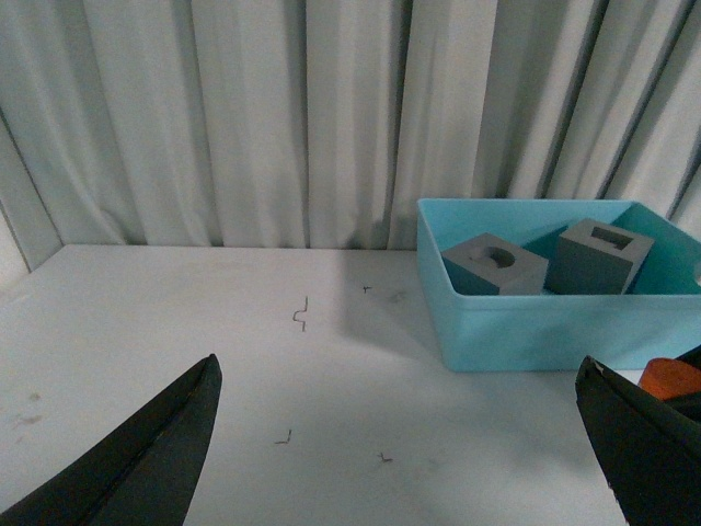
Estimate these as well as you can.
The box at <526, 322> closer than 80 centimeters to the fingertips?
Yes.
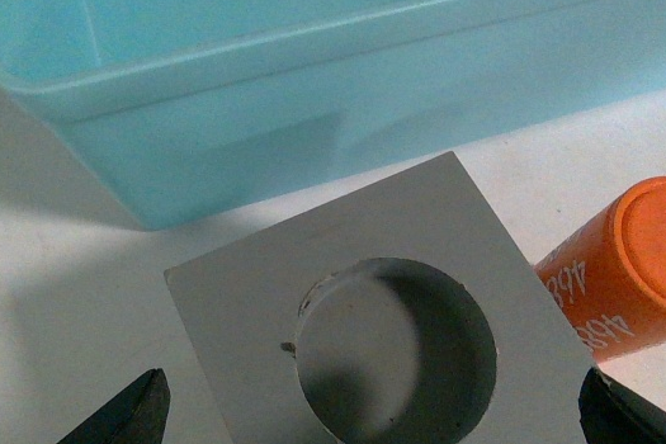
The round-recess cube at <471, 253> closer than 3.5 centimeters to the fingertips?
No.
